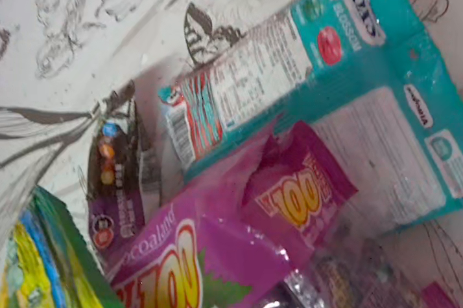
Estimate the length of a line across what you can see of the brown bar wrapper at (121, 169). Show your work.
Actual size ≈ 4.2 cm
Edges: (89, 169), (159, 169)
Size in the image = 159 - 89 = 70 px
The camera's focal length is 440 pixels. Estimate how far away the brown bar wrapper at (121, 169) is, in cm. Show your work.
Distance from the camera = focal length × actual size / size in the image = 440 × 4.2 / 70 = 26.4 cm
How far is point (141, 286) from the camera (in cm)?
18.1
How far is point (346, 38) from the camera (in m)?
0.21
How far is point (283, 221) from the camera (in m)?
0.15
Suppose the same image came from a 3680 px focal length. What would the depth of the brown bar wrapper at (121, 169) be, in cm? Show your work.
Distance from the camera = focal length × actual size / size in the image = 3680 × 4.2 / 70 = 220.8 cm
